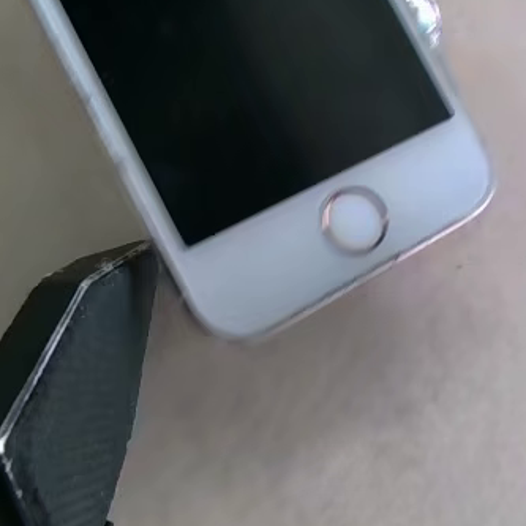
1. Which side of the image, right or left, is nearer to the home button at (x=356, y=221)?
Right.
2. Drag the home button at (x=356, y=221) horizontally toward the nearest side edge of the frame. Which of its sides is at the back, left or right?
Left.
